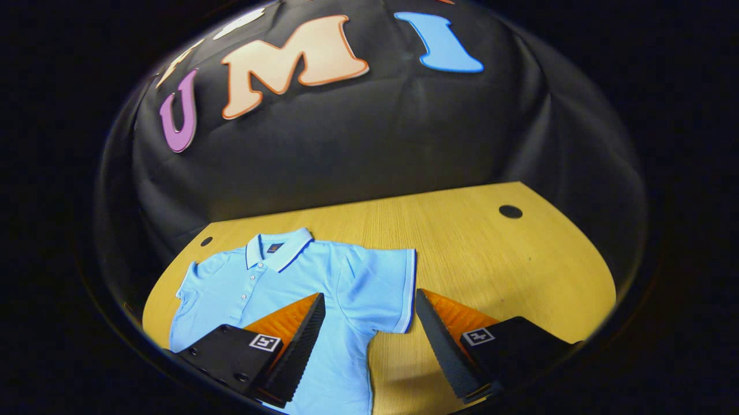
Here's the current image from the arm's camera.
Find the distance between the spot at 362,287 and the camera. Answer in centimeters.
The camera is 23.2 centimeters from the spot at 362,287.

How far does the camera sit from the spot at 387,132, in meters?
The spot at 387,132 sits about 0.369 meters away.

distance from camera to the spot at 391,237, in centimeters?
It's about 32.2 centimeters away.

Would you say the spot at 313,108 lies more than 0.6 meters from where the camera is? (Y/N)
N.

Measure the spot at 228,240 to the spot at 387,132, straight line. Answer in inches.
~20.6 inches

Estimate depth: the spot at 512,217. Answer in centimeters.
29.7 centimeters or so.

